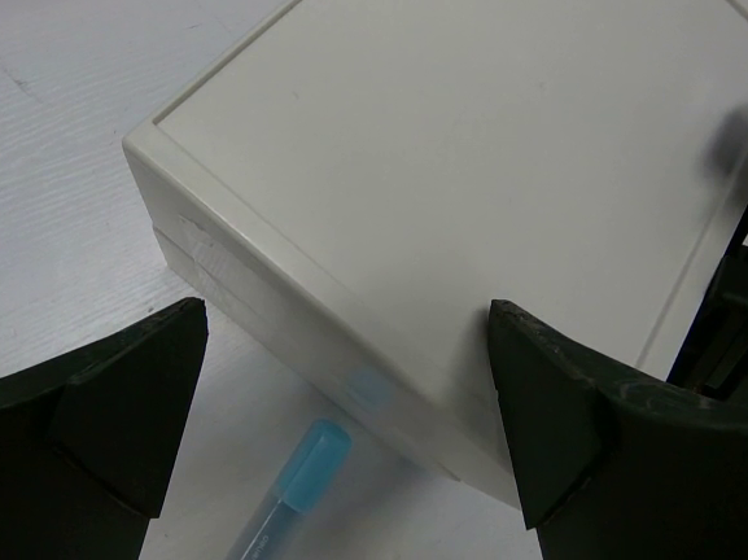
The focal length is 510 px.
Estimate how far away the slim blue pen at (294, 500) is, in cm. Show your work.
Actual size ≈ 2.2 cm
Edges: (273, 486), (309, 510)
Apparent size = √((309 − 273)² + (510 − 486)²) = 43 px
Distance from the camera = focal length × actual size / apparent size = 510 × 2.2 / 43 = 26.1 cm
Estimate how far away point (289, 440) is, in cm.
27.6
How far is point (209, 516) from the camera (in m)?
0.257
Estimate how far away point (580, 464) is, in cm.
8.3
